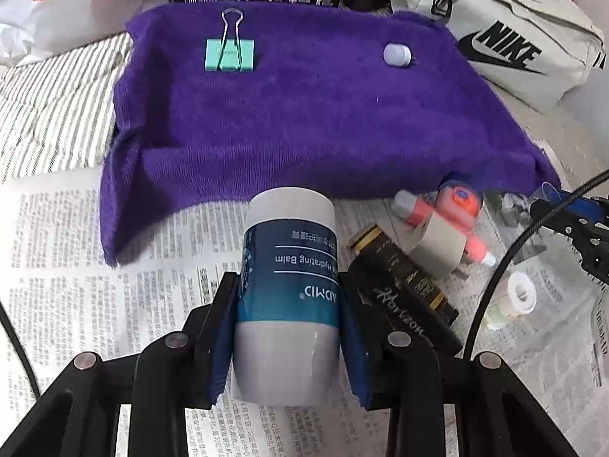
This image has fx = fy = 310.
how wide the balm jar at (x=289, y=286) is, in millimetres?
Approximately 31mm.
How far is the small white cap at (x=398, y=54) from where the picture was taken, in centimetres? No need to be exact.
It's roughly 28cm from the lens.
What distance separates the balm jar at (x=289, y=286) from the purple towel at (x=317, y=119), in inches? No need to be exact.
Straight line: 6in.
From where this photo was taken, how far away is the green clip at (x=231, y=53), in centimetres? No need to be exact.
About 24cm from the camera.
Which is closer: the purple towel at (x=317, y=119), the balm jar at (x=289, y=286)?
The balm jar is closest.
